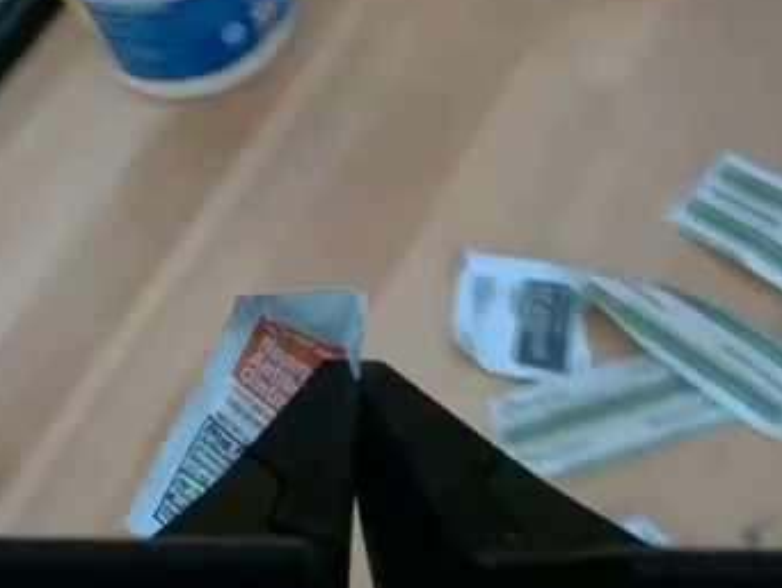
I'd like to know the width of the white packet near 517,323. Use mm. Approx. 50 millimeters
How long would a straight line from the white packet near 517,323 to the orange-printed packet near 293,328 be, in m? Approx. 0.187 meters
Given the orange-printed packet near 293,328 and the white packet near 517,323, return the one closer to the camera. The orange-printed packet
